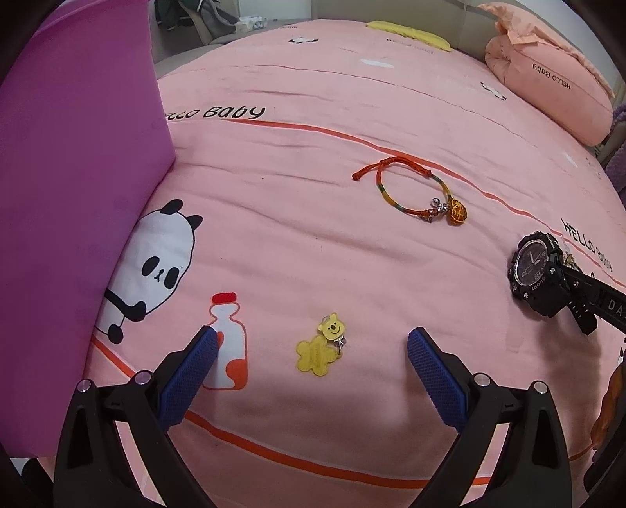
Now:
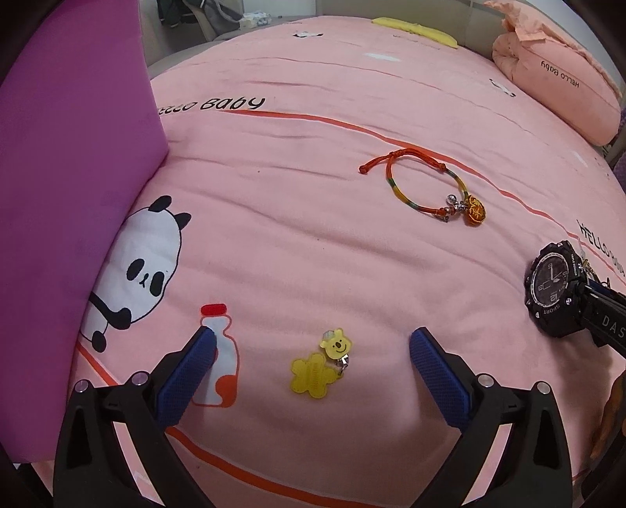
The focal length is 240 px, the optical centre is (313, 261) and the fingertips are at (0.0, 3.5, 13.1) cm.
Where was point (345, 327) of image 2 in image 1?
[340, 313]
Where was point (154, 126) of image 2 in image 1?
[162, 133]
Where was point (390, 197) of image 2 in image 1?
[380, 201]
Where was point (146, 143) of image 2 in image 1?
[154, 150]
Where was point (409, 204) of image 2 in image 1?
[396, 207]
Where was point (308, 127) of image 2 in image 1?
[307, 137]
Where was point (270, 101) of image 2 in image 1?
[270, 111]
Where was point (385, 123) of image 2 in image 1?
[378, 132]
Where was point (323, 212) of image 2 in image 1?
[320, 215]
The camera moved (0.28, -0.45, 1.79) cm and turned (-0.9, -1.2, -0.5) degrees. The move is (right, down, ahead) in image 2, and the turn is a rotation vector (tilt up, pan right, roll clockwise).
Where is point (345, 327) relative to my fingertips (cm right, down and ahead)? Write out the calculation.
In image 1: (340, 313)
Lens distortion: small
Without the rotation = (340, 313) rotated by (0.9, 1.2, 0.5) degrees = (345, 309)
Disparity in y = 309 - 327 = -18 px
Pixels from centre = 309 - 261 = 48 px
Depth = (focal length × move down - pixels from centre × move ahead) / disparity = (240 × (-0.45) - 48 × 1.79) / (-18) = (-108 - 85.92) / (-18) = -193.92 / (-18) = 10.8 cm
Right of the camera = (x - centre x) × depth / focal length = (345 - 313) × 10.8 / 240 = 1.4 cm
Down from the camera = (y - centre y) × depth / focal length = (327 - 261) × 10.8 / 240 = 3.0 cm
From the fingertips = (right, down, depth) - fingertips = (1.4, 3.0, 10.8) - (0.0, 3.5, 13.1) = (1.4, -0.5, -2.3) cm
Between the fingers? yes
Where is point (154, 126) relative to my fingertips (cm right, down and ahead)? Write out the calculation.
In image 1: (162, 133)
Lens distortion: too large to triangulate
Depth ≈ 14.2 cm
Right of the camera ≈ -13.2 cm
Down from the camera ≈ -11.2 cm
From the fingertips = (right, down, depth) - fingertips = (-13.2, -11.2, 14.2) - (0.0, 3.5, 13.1) = (-13.2, -14.7, 1.1) cm
Between the fingers? no
